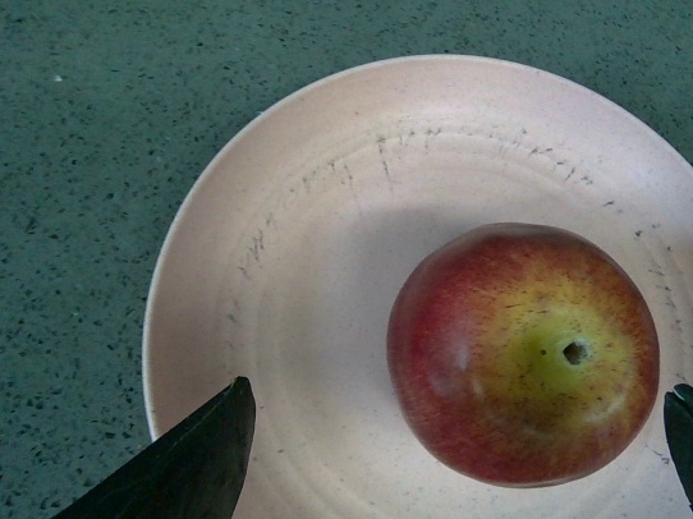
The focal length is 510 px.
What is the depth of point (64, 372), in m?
0.175
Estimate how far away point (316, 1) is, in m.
0.247
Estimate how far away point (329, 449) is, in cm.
17.6
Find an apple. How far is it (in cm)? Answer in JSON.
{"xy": [524, 343], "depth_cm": 12.6}
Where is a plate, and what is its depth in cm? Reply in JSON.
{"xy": [297, 239], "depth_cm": 19.8}
